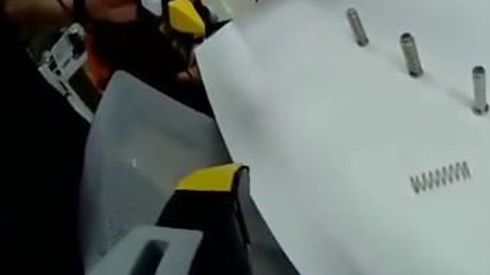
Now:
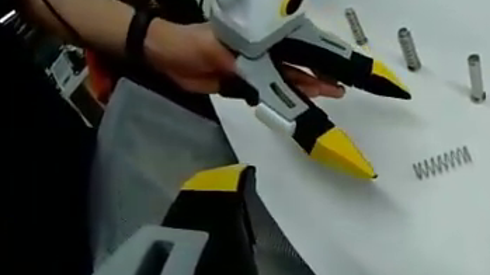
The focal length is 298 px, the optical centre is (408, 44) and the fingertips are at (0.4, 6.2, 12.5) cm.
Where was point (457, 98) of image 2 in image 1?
[458, 109]
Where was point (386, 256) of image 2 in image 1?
[380, 269]
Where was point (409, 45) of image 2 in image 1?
[412, 51]
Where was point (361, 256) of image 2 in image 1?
[357, 264]
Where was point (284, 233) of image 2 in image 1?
[276, 239]
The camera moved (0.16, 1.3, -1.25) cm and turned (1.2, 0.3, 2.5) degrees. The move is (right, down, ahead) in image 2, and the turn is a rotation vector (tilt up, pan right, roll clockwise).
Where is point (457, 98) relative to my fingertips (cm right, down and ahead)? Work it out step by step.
Same point in image 1: (458, 109)
Lens distortion: small
Without the rotation = (458, 109) rotated by (-1.2, -0.3, -2.5) degrees = (460, 113)
Shift in y = 113 - 98 = 15 px
Pixels from centre = 113 - 44 = 69 px
Depth = (focal length · move down - pixels from centre · move ahead) / shift = (298 · 1.3 - 69 · (-1.25)) / 15 = (387.4 - (-86.25)) / 15 = 473.65 / 15 = 31.6 cm
Right of the camera ≈ 5.3 cm
Down from the camera ≈ 5.9 cm
Offset = (right, down, depth) - fingertips = (5.3, 5.9, 31.6) - (0.4, 6.2, 12.5) = (4.9, -0.3, 19.1) cm
Would closing now pinch that exact spot? no
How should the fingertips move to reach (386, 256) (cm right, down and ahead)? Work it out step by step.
Same point in image 1: (380, 269)
Lens distortion: too large to triangulate
Estimated depth ≈ 19.9 cm
Right of the camera ≈ -1.8 cm
Down from the camera ≈ 17.4 cm
Offset = (right, down, depth) - fingertips = (-1.8, 17.4, 19.9) - (0.4, 6.2, 12.5) = (-2.2, 11.2, 7.4) cm
Would closing now pinch that exact spot? no
